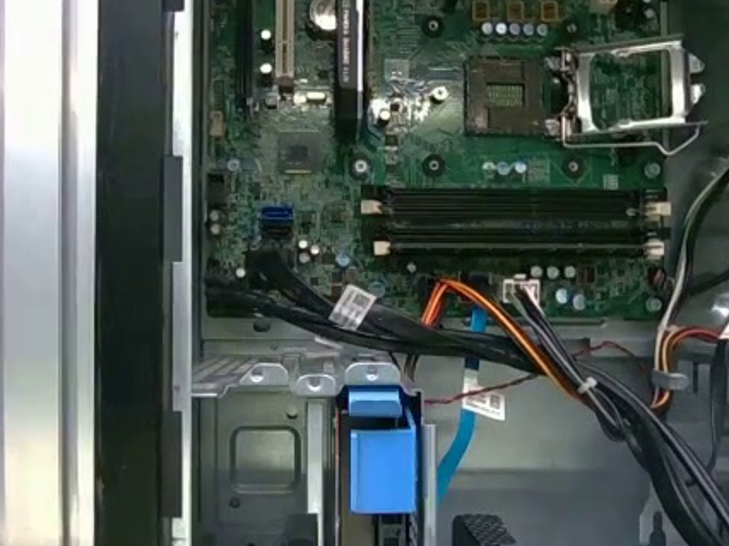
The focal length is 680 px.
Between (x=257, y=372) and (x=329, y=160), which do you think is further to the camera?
(x=329, y=160)

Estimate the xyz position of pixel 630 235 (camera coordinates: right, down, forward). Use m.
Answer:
(0.138, -0.019, 0.355)

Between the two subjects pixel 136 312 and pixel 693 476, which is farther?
pixel 693 476

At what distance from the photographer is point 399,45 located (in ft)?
1.196

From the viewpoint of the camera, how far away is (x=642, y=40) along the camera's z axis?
35.2 centimetres

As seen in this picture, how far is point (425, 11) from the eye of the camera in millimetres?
366

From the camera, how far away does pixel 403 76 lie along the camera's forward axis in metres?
0.363

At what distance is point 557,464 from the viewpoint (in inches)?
14.88

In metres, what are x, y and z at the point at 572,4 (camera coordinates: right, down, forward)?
(0.112, -0.145, 0.369)

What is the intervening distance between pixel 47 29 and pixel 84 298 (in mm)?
151

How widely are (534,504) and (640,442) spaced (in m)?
0.102

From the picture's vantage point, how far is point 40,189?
1.209 ft

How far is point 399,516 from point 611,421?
5.10 inches

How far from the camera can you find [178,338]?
201mm

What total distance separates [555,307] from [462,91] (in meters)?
0.125

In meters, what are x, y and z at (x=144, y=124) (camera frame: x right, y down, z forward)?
(-0.064, -0.043, 0.197)

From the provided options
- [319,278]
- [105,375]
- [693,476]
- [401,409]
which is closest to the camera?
[105,375]

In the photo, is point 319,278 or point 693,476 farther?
point 319,278

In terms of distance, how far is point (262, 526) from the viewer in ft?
1.189

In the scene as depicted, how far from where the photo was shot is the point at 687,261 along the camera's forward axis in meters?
0.366

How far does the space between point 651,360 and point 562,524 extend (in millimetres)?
103

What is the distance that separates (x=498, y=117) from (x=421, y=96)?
4.2cm

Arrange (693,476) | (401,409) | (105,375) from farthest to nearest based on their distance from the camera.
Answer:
(693,476) > (401,409) > (105,375)
